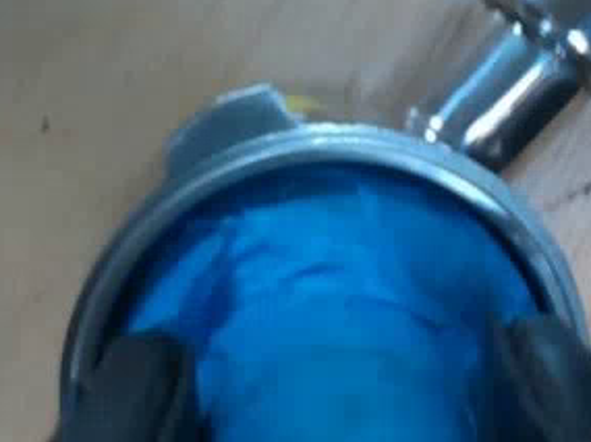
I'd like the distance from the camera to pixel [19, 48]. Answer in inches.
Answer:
Depth: 6.1 in.
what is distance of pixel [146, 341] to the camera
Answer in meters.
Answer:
Around 0.117 m.
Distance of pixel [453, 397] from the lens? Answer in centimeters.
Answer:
Somewhere near 10.6 cm.
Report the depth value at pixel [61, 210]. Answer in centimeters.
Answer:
Pixel [61, 210] sits about 15.8 cm away.
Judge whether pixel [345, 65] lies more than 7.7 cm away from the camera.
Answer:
Yes
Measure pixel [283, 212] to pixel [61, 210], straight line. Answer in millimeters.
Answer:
About 42 mm.
